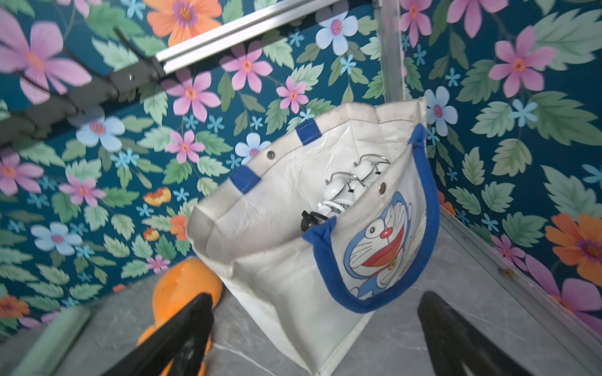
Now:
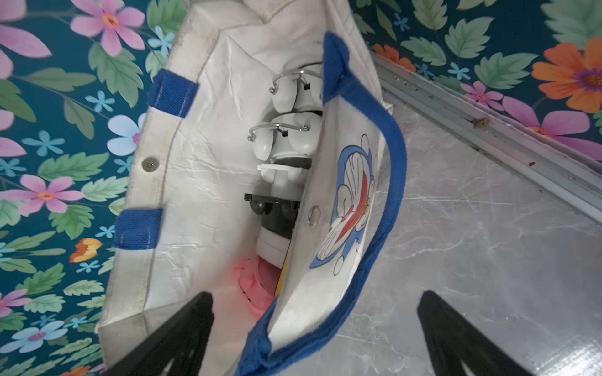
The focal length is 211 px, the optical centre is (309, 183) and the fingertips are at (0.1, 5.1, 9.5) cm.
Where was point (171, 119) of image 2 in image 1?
[297, 141]
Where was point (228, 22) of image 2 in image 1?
[357, 116]
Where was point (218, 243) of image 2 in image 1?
[270, 226]
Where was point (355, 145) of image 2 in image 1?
[404, 200]
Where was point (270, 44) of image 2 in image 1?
[371, 138]
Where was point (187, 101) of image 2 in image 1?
[311, 139]
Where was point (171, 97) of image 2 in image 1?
[306, 132]
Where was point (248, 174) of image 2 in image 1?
[308, 205]
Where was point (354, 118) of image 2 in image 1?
[409, 183]
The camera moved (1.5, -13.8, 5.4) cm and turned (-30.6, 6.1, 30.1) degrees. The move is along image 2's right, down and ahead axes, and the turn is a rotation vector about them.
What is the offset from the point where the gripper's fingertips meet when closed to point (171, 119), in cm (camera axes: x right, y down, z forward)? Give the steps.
Same point in image 1: (297, 141)
Lens distortion: small
With the camera's turn undone = (297, 141) rotated by (30.6, -6.1, -30.1) degrees = (206, 23)
Disparity in y = 23 - 119 = -96 px
Pixels from centre = 23 - 183 = -160 px
Depth = (focal length * move down - pixels from centre * move ahead) / disparity = (211 * (-13.8) - (-160) * 5.4) / (-96) = (-2911.8 - (-864)) / (-96) = -2047.8 / (-96) = 21.3 cm
Right of the camera ≈ -14.1 cm
Down from the camera ≈ -6.0 cm
Offset = (right, down, depth) - fingertips = (-14.1, -6.0, 21.3) - (0.1, 5.1, 9.5) = (-14.2, -11.1, 11.8) cm
Is that point where the fingertips would close? no
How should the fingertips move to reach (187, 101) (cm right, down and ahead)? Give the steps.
Same point in image 1: (311, 139)
Lens distortion: small
With the camera's turn undone = (311, 139) rotated by (30.6, -6.1, -30.1) degrees = (220, 10)
Disparity in y = 10 - 101 = -91 px
Pixels from centre = 10 - 183 = -173 px
Depth = (focal length * move down - pixels from centre * move ahead) / disparity = (211 * (-13.8) - (-173) * 5.4) / (-91) = (-2911.8 - (-934.2)) / (-91) = -1977.6 / (-91) = 21.7 cm
Right of the camera ≈ -12.6 cm
Down from the camera ≈ -7.8 cm
Offset = (right, down, depth) - fingertips = (-12.6, -7.8, 21.7) - (0.1, 5.1, 9.5) = (-12.7, -12.9, 12.2) cm
Is that point where the fingertips would close? no
